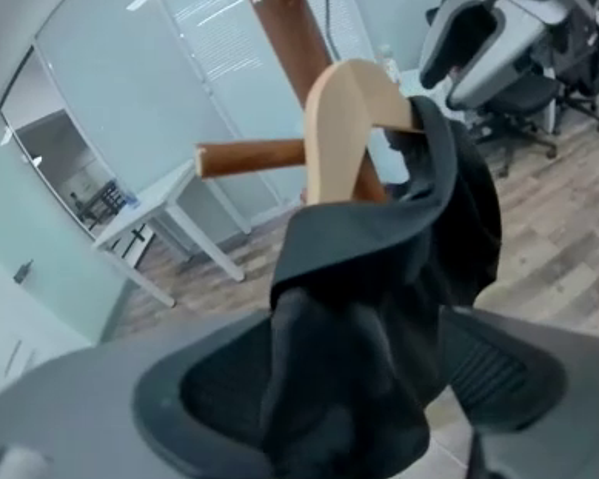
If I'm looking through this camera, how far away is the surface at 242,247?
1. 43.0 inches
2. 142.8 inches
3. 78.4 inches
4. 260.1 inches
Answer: 3
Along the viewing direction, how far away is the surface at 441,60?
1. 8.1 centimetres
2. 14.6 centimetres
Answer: 2
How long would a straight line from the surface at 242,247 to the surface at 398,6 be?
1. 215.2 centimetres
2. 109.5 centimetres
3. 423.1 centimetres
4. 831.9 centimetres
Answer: 1
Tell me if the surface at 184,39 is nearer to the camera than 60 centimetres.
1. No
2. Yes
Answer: 1
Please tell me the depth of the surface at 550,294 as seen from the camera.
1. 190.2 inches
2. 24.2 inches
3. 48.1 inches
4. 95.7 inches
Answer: 2
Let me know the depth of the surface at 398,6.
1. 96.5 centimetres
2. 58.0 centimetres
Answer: 1
